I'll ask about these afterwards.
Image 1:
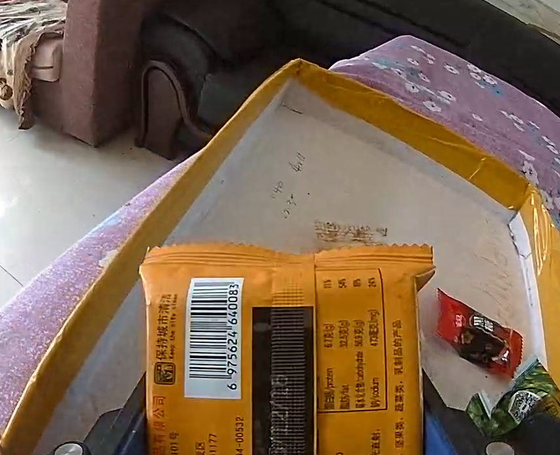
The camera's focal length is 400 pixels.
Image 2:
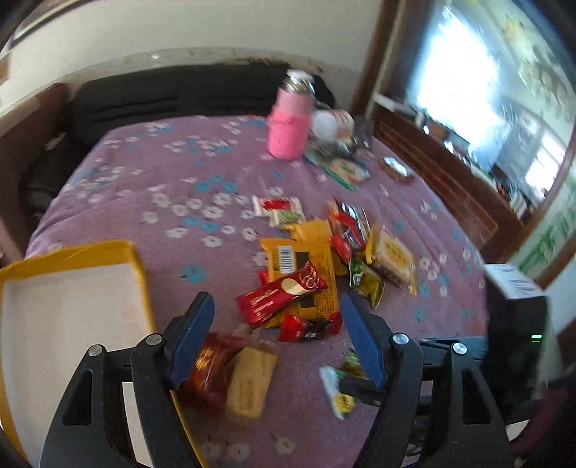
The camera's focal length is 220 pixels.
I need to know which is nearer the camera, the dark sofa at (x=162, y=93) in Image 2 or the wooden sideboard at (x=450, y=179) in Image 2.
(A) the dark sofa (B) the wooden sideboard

(B) the wooden sideboard

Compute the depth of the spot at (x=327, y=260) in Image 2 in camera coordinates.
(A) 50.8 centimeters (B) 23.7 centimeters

(B) 23.7 centimeters

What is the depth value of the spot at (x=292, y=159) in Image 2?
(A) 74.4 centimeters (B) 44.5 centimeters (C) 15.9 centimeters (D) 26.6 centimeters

(B) 44.5 centimeters

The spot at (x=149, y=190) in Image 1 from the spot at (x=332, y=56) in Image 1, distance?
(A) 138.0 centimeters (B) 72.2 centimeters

(A) 138.0 centimeters

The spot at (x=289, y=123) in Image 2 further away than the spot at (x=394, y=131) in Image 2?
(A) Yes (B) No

(B) No

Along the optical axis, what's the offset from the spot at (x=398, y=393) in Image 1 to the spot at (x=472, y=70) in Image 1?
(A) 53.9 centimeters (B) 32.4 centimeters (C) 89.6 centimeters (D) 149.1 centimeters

(A) 53.9 centimeters

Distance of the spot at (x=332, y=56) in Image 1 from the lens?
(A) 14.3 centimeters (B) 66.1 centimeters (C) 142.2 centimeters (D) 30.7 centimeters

(C) 142.2 centimeters

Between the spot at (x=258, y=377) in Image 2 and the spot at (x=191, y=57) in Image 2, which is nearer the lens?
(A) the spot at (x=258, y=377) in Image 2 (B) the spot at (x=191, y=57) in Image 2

(A) the spot at (x=258, y=377) in Image 2

